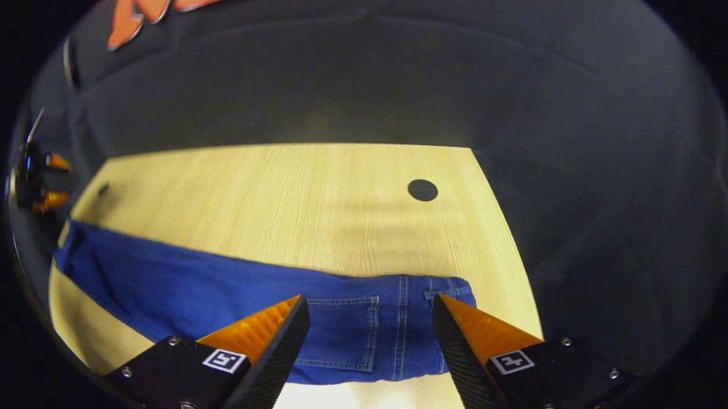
1. Estimate how far from the lens the surface at (244, 251) is. Round it.
36 cm.
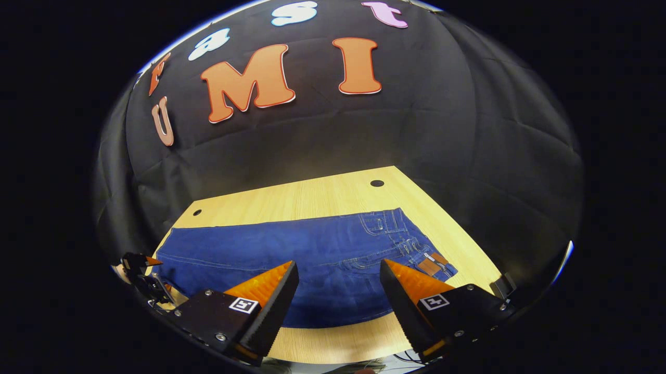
2. Estimate how far from the lens the surface at (204, 130) is. Round it.
43 cm.
